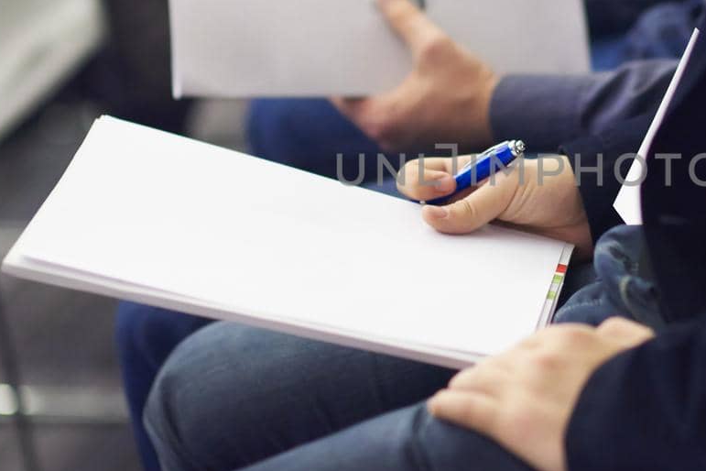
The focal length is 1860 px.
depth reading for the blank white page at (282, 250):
103 centimetres
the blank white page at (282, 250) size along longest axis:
28 centimetres
